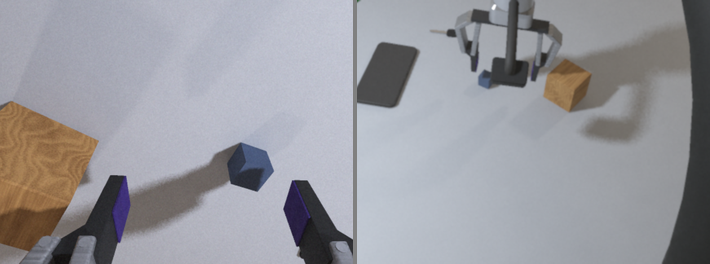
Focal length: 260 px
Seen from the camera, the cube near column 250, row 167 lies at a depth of 16.2 cm.
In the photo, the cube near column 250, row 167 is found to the right of the gripper.
